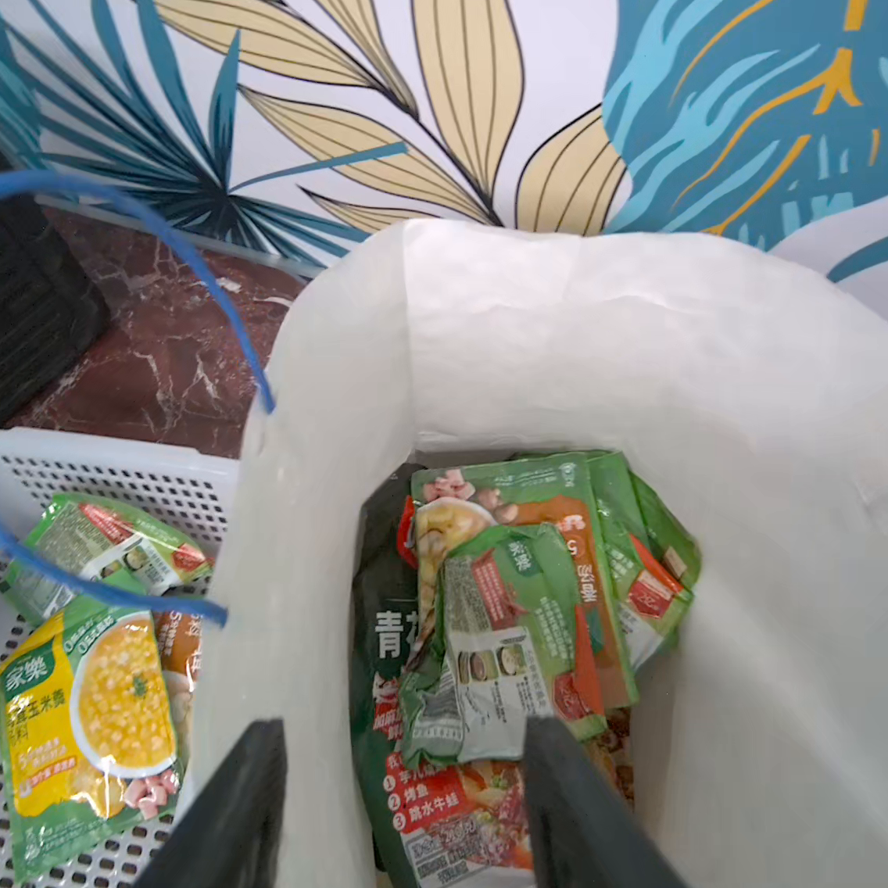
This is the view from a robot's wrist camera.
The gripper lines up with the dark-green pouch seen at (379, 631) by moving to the left.
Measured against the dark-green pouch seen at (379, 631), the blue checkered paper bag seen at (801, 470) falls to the right in the image.
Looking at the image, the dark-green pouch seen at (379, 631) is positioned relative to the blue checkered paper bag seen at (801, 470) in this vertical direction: down.
